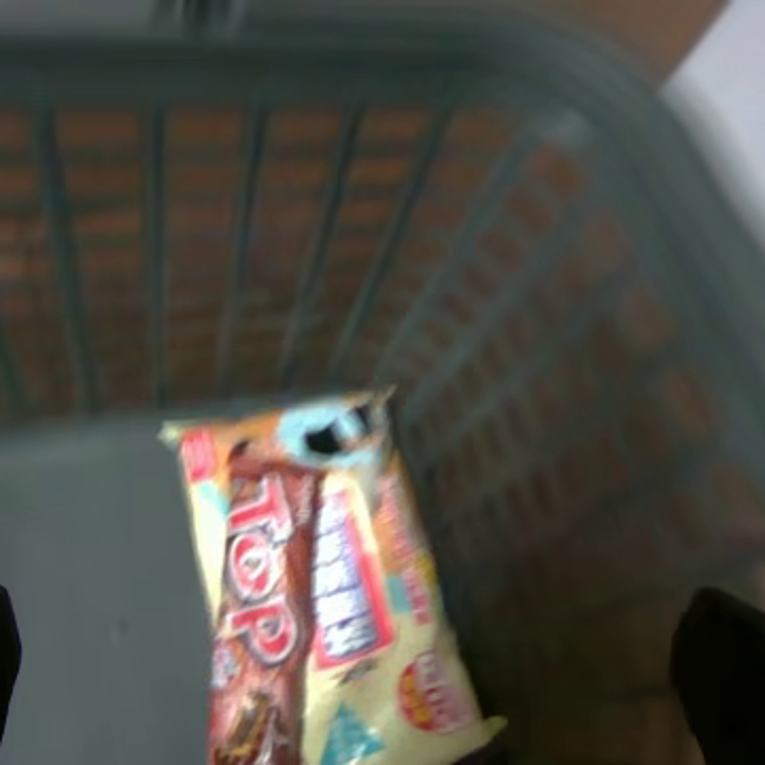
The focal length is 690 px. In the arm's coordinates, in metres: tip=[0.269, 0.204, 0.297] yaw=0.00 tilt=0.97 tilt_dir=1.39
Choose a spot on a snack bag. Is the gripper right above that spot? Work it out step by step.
Snack bag: at (392, 710)
Where the gripper would land: (193, 711)
Gap right in the picture: about 0.090 m
Gap up in the picture: about 0.001 m
Picture right, in the arm's axes = (cos(yaw), sin(yaw)) = (cos(0.00), sin(0.00)) = (1.000, 0.000)
Picture up, in the arm's axes = (-sin(yaw), cos(yaw)) = (0.000, 1.000)
Move = gap right * picture right + gap up * picture up = 0.090 * (1.000, 0.000) + 0.001 * (0.000, 1.000) = (0.090, 0.001) m
Target = tip + move = (0.269, 0.204) + (0.090, 0.001) = (0.359, 0.205) m
Distance to move = sqrt(0.090^2 + 0.001^2) = 0.090 m
Lined up (within 0.02 m)? 0.090 >= 0.02, so no
